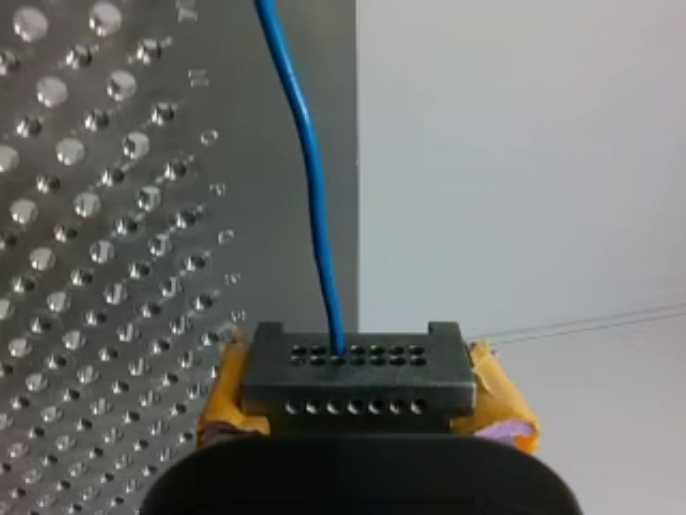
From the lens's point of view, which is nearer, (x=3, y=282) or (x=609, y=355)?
(x=3, y=282)

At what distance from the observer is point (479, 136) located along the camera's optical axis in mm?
900

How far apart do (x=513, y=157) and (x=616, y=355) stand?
1.601 feet

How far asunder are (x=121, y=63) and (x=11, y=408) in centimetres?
15.7

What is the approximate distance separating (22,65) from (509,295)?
1.008 metres

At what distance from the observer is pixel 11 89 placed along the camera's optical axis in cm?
19.1

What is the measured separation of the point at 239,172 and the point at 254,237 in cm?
2.7

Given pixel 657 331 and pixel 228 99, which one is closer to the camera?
pixel 228 99

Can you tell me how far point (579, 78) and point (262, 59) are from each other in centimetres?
78.2

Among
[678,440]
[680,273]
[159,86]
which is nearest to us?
[159,86]

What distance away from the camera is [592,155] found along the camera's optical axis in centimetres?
96.4

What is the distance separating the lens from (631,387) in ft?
3.722

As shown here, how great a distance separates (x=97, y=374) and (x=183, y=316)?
4.5 centimetres

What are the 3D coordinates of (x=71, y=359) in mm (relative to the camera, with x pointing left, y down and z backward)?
(107, 40, -256)

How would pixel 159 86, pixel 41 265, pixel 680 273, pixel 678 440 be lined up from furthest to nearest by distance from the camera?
pixel 680 273
pixel 678 440
pixel 41 265
pixel 159 86

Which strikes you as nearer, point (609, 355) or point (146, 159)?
point (146, 159)

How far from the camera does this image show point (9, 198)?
8.30 inches

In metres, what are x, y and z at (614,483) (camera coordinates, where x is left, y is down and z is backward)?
(-0.424, 0.354, -1.003)

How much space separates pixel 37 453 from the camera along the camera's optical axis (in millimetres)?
284

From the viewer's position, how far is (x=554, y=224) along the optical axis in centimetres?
103.3

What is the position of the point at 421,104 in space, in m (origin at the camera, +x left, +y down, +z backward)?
(-0.102, -0.200, -0.851)

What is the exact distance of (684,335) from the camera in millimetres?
1226

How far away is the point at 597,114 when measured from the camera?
92.0cm
